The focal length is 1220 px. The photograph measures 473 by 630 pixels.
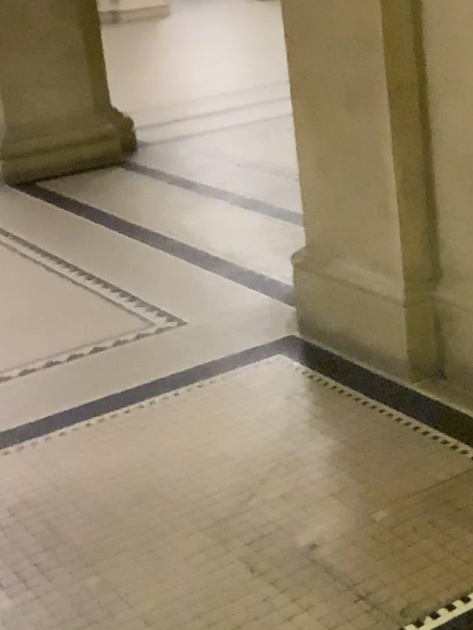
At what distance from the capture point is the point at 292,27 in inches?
143

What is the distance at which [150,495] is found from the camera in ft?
10.2

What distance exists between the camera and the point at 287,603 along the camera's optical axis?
8.48 feet

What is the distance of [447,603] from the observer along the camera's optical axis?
8.23 feet

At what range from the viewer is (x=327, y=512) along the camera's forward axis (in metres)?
2.92

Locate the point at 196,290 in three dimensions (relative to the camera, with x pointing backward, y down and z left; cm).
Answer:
(-459, -10, 15)

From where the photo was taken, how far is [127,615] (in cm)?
262

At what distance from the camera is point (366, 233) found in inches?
143

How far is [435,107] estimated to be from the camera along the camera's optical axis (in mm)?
3375

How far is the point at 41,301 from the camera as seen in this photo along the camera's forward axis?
469cm
